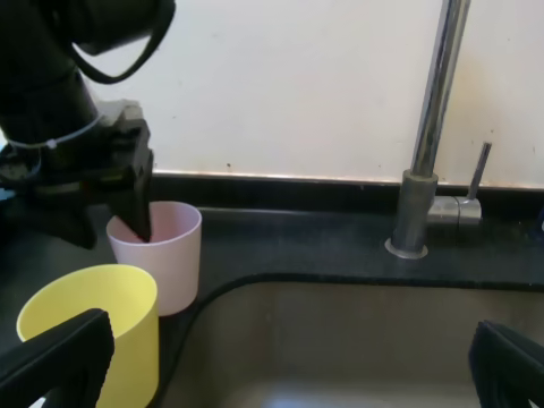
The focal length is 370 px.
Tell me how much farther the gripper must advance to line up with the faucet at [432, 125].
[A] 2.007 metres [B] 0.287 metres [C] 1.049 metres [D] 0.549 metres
B
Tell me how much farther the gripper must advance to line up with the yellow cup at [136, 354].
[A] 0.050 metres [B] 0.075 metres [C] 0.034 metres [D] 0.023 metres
B
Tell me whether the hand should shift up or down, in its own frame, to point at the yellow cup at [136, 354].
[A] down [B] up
A
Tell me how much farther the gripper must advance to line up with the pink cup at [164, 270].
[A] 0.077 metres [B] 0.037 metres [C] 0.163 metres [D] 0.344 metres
C
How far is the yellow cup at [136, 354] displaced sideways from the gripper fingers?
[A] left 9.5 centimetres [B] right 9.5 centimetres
A
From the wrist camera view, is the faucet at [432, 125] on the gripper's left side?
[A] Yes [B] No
B
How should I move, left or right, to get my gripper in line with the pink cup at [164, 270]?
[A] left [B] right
A
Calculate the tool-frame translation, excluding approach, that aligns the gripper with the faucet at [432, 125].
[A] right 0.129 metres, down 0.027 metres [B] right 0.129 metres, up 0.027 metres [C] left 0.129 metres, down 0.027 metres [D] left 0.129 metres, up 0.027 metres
A
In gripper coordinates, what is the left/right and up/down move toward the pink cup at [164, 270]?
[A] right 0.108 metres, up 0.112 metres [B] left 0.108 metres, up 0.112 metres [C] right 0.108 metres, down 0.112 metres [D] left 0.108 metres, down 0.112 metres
D
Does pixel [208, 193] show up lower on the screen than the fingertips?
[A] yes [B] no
B
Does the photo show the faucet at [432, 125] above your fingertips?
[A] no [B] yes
B
